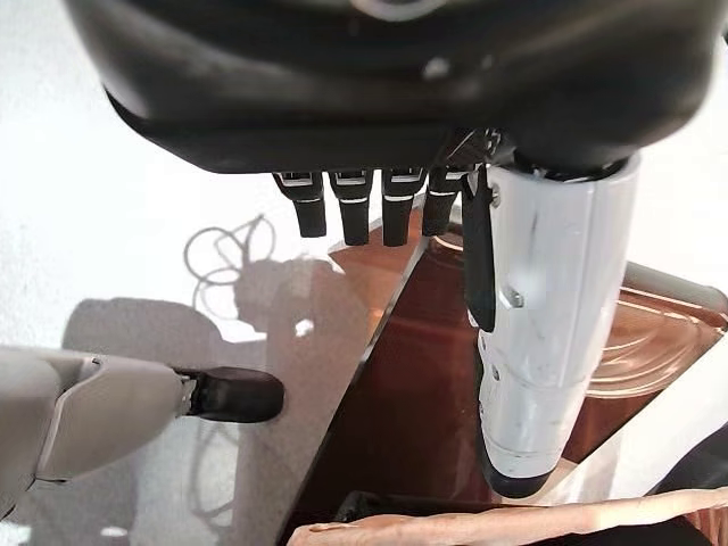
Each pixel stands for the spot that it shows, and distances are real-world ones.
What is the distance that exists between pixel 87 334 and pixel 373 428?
38.9cm

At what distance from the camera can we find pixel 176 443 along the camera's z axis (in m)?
0.46

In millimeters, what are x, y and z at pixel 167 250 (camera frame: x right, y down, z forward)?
(-282, -20, 499)

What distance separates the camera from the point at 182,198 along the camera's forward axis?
0.52 meters

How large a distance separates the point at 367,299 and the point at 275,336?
14.3cm

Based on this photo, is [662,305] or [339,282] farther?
[339,282]

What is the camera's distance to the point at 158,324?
47.9cm

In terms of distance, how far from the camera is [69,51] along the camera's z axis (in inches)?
19.96

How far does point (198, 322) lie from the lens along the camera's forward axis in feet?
1.61

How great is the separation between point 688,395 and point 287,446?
71.1 cm

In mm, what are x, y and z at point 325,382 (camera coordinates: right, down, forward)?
(-70, 165, 518)

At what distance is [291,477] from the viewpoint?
487 mm

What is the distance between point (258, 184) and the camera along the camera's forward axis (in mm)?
553

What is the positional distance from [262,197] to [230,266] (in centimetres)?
11.5

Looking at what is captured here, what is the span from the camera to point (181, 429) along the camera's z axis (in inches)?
18.33

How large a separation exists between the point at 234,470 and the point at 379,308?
0.29 m

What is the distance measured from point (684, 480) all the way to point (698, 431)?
40.8 cm

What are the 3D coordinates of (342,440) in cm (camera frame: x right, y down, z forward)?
(-2.9, 15.8, 33.1)

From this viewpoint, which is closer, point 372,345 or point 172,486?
point 372,345

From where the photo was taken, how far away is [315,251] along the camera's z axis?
554 millimetres
